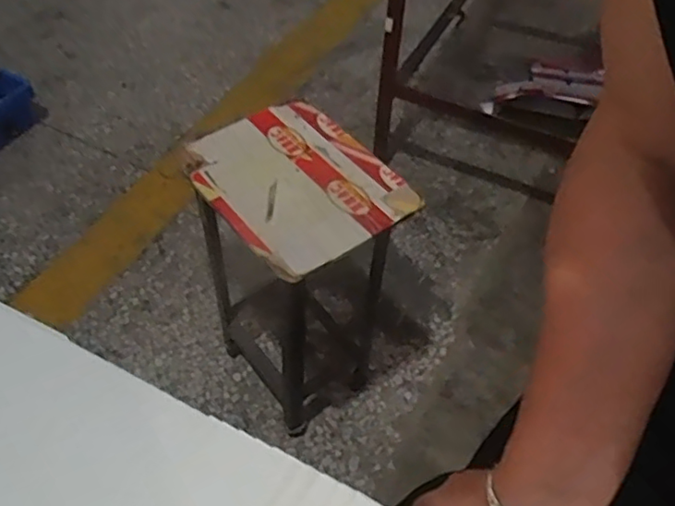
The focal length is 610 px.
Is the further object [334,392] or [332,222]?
[334,392]

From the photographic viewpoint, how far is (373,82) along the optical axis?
1.813m

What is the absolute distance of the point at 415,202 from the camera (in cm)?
80.9

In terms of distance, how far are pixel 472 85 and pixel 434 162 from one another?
0.405 m

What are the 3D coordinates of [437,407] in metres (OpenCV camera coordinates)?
(0.194, 0.302, 1.200)

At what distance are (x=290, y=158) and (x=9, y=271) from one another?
0.847 meters

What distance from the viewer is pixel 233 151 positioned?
0.839 meters

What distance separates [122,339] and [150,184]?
0.460 meters

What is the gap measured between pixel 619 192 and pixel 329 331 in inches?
38.14

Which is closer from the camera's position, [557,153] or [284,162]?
[284,162]

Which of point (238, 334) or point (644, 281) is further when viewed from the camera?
point (238, 334)

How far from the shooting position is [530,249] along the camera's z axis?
1.417m

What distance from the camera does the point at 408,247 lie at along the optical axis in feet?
4.723

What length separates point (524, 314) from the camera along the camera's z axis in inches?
51.96

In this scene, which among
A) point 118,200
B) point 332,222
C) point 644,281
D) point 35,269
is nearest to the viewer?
point 644,281

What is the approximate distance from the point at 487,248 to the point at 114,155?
3.168ft

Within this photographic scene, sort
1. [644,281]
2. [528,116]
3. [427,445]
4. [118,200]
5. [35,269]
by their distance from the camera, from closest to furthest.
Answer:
[644,281] < [427,445] < [35,269] < [118,200] < [528,116]

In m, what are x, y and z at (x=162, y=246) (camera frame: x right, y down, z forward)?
(-0.411, -0.014, 1.391)

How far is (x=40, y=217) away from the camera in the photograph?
1429 millimetres

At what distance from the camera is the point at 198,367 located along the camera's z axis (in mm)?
1220

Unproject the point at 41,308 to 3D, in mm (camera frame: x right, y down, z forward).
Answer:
(-666, 126, 1317)

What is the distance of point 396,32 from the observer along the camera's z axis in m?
1.304

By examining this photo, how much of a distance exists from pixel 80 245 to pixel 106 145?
0.305 metres
